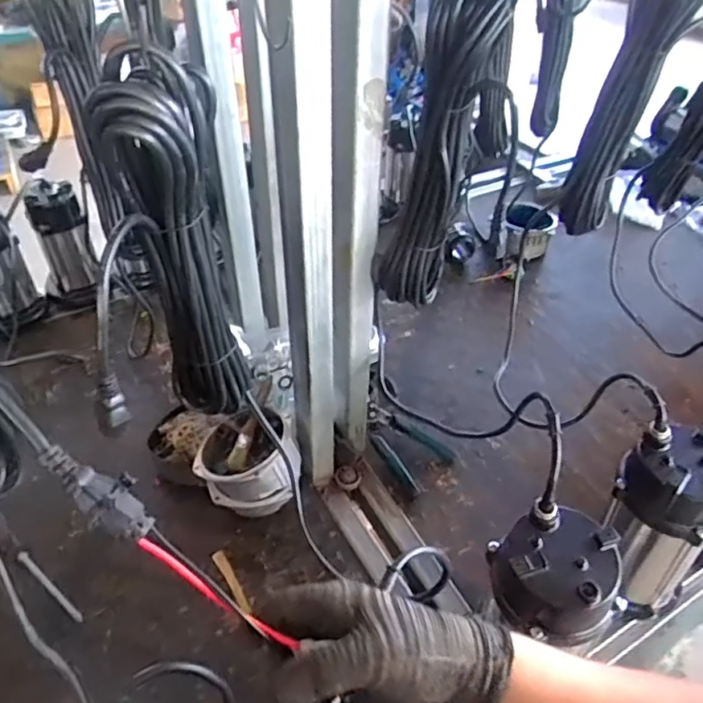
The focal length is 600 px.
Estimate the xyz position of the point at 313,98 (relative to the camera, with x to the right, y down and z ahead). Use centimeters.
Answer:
(-3.3, -22.1, 52.6)

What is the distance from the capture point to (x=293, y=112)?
53.3 centimetres

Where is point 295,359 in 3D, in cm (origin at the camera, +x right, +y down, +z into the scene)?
(-7.2, 1.1, 79.0)

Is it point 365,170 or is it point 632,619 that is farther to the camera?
point 632,619

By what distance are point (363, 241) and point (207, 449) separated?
15.33 inches

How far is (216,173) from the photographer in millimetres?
798

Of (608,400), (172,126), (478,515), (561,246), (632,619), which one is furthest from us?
(561,246)

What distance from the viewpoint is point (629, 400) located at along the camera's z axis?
3.518 feet

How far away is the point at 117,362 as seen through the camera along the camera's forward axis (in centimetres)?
113.2

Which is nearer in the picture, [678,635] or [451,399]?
[451,399]

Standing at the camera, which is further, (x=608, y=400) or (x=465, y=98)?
(x=608, y=400)

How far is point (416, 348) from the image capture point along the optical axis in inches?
46.55

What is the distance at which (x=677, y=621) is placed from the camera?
5.199 feet

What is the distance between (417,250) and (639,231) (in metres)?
1.121

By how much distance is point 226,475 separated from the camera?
813mm

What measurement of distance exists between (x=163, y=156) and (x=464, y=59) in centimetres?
28.6

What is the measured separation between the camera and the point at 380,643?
14.77 inches

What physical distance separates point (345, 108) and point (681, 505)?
0.556 metres

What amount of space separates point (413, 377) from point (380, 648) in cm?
77.9

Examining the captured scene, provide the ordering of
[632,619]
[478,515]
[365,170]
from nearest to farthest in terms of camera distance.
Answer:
1. [365,170]
2. [632,619]
3. [478,515]

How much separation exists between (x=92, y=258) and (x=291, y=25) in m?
0.865

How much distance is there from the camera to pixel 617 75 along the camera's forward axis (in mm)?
712

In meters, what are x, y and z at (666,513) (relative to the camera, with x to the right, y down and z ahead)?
(0.352, 0.181, 0.663)
